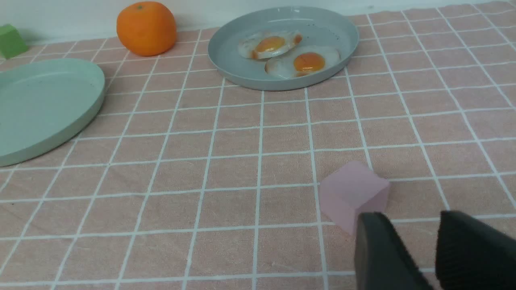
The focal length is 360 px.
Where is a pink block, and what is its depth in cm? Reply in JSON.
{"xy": [350, 193], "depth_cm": 26.8}
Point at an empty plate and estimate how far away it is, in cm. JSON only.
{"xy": [40, 104], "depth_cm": 46.2}
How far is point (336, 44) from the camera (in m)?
0.498
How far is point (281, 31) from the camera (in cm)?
52.7
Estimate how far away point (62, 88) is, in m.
0.487
